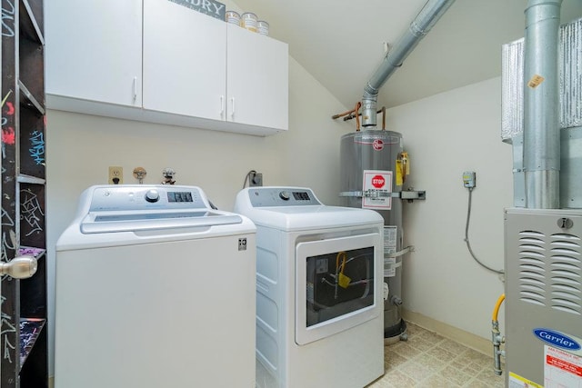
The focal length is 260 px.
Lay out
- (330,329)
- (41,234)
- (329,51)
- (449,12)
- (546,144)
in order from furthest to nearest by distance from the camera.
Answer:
1. (329,51)
2. (449,12)
3. (330,329)
4. (41,234)
5. (546,144)

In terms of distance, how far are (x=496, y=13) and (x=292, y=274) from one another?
197 cm

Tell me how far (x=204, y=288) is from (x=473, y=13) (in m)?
2.21

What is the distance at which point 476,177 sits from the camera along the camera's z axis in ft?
6.77

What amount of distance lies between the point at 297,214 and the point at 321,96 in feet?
5.65

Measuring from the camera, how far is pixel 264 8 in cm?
222

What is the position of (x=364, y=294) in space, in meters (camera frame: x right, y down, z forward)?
(0.46, 0.63, 1.65)

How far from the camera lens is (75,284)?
869 millimetres

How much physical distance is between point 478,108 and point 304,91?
4.85ft

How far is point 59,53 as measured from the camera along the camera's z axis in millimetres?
1287

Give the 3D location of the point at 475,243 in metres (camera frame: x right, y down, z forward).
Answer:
(1.45, 0.39, 2.08)

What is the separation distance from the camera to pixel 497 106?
193 centimetres

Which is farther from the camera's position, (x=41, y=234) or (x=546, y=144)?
(x=41, y=234)

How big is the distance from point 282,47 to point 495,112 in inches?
65.1

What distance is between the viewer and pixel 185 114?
162 centimetres

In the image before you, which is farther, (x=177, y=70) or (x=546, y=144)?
(x=177, y=70)

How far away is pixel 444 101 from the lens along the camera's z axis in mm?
2252

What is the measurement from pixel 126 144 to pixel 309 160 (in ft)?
5.11

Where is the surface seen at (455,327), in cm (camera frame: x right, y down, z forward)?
(136, 111, 219)

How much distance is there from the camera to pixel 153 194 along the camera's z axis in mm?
1436

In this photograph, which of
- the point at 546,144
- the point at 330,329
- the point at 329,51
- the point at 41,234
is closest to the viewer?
the point at 546,144

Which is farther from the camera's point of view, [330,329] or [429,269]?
[429,269]

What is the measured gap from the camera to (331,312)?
4.91 ft
